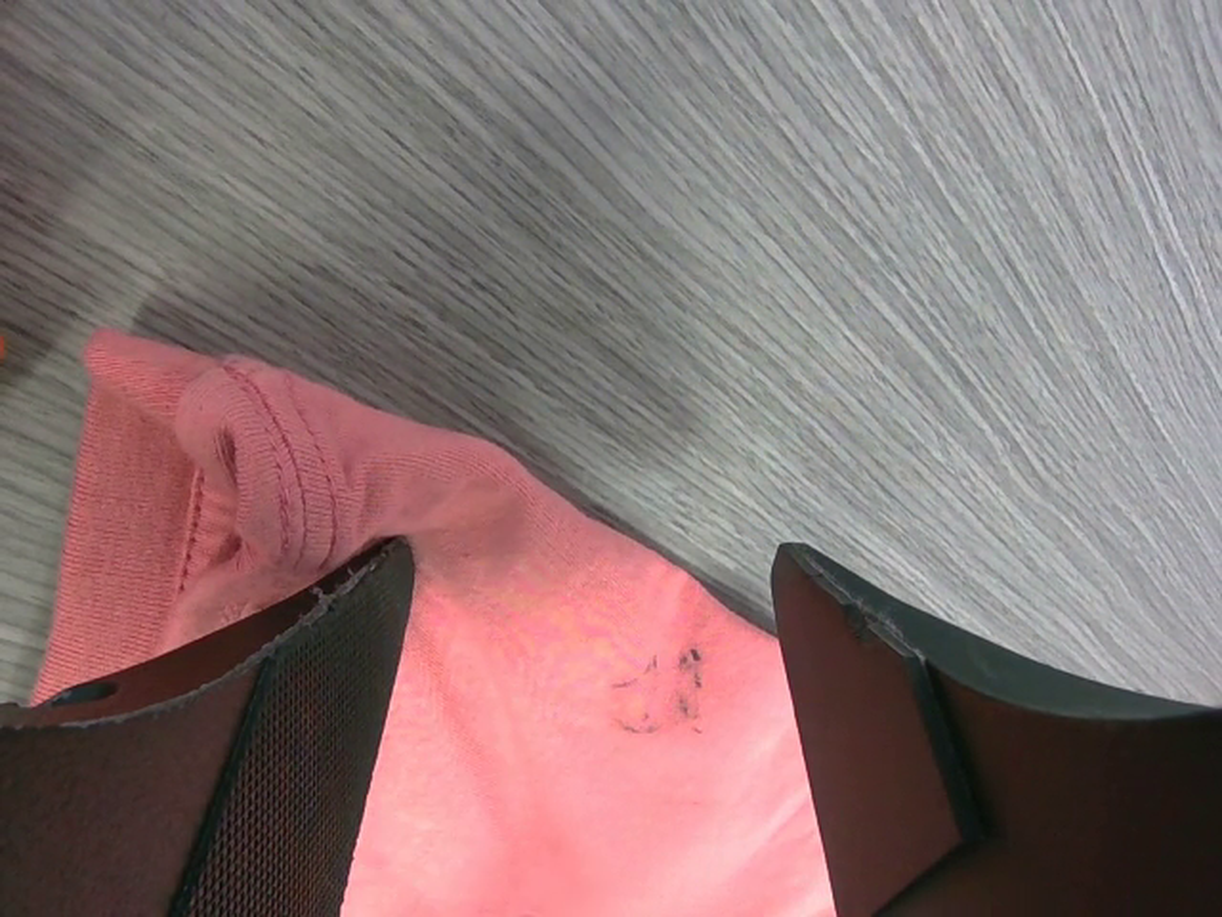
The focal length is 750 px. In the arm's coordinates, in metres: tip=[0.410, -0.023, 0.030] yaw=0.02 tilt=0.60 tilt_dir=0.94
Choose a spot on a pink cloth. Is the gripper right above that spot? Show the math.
Pink cloth: pixel (592, 755)
Spot straight below the gripper: (572, 525)
Offset right in the picture ≈ 0.004 m
Offset up in the picture ≈ -0.066 m
Picture right, in the arm's axes = (cos(yaw), sin(yaw)) = (cos(0.02), sin(0.02)) = (1.000, 0.020)
Picture up, in the arm's axes = (-sin(yaw), cos(yaw)) = (-0.020, 1.000)
Move = offset right × picture right + offset up × picture up = 0.004 × (1.000, 0.020) + (-0.066) × (-0.020, 1.000) = (0.005, -0.066) m
New position = tip + move = (0.410, -0.023) + (0.005, -0.066) = (0.415, -0.089) m
Length of the move = √(0.005² + (-0.066)²) = 0.066 m
Lined up (within 0.02 m)? 0.066 ≥ 0.02, so no
